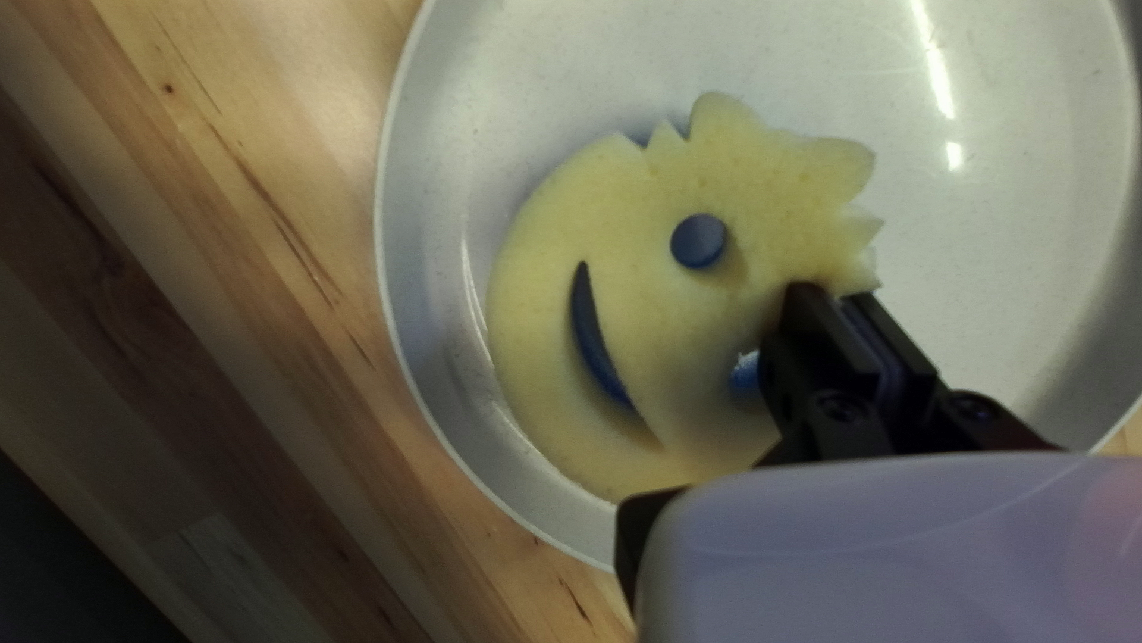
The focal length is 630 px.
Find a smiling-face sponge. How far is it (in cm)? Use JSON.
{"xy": [643, 310], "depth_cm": 15.5}
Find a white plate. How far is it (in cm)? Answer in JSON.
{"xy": [476, 227], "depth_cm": 19.3}
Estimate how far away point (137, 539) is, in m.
0.233
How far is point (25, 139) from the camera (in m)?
0.180
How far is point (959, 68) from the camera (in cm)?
18.6
